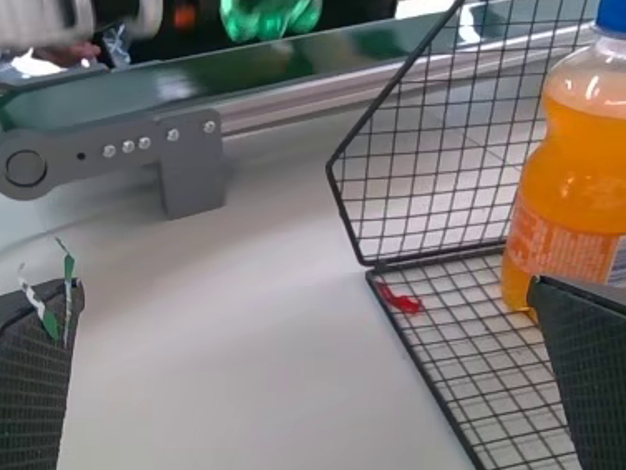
Q1. What distance is the spot at (268, 364) from the camera at?
[A] 54.9 centimeters [B] 31.0 centimeters
A1. [B] 31.0 centimeters

Q2. Let me know the depth of the spot at (319, 362).
[A] 118.4 centimeters [B] 31.2 centimeters [C] 230.4 centimeters [D] 60.8 centimeters
A2. [B] 31.2 centimeters

Q3. What's the distance between the spot at (143, 328) and the spot at (268, 364)?
[A] 3.3 centimeters [B] 15.1 centimeters [C] 7.1 centimeters
A3. [C] 7.1 centimeters

Q4. Distance from camera: which is greater, the spot at (605, 394) or the spot at (143, 328)?
[A] the spot at (605, 394) [B] the spot at (143, 328)
A4. [B] the spot at (143, 328)

Q5. Distance of the spot at (82, 14) relative to the spot at (351, 283)?
[A] 13.8 centimeters [B] 9.4 centimeters [C] 20.3 centimeters
A5. [C] 20.3 centimeters

Q6. Is distance camera to the spot at (351, 283) smaller than 20 centimeters?
[A] Yes [B] No
A6. [B] No

Q7. The spot at (319, 362) and the spot at (605, 394): distance?
[A] 2.2 centimeters [B] 10.7 centimeters [C] 23.4 centimeters [D] 4.9 centimeters
A7. [C] 23.4 centimeters

